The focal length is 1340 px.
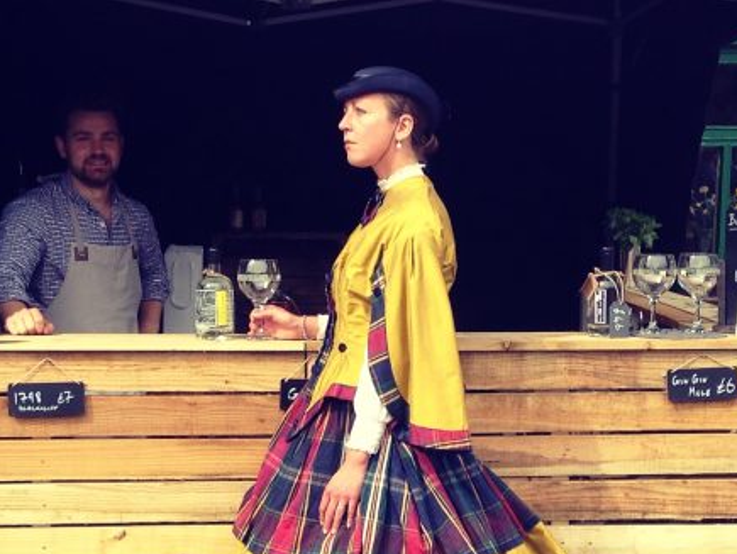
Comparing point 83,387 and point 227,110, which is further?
point 227,110

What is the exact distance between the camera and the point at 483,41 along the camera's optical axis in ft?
21.2

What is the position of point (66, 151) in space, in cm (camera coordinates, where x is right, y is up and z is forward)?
(-107, 44, 476)

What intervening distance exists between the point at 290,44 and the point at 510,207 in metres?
1.37

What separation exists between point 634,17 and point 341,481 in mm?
3296

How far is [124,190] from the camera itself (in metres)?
6.42

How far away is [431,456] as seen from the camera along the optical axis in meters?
3.42

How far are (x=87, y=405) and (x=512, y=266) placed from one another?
11.0ft

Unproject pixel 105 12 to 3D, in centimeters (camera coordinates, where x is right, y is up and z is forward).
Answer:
(-119, 120, 612)

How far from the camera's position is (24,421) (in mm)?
3708

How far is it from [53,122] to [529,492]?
334 cm

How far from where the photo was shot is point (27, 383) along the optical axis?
3.68 metres

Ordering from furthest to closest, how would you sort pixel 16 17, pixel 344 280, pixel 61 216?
pixel 16 17 > pixel 61 216 > pixel 344 280

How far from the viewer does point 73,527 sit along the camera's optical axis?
373 centimetres

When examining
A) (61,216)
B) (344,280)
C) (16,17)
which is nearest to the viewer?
(344,280)

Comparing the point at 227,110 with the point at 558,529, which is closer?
the point at 558,529

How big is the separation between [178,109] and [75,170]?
175 cm

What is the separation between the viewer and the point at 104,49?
620 cm

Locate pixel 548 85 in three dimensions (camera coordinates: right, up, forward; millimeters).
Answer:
(868, 924, 6535)

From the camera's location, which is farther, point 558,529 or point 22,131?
point 22,131

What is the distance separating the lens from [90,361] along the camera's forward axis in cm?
371

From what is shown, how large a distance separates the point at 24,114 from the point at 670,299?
305 centimetres

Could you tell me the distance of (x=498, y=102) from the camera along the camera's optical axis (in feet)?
21.7
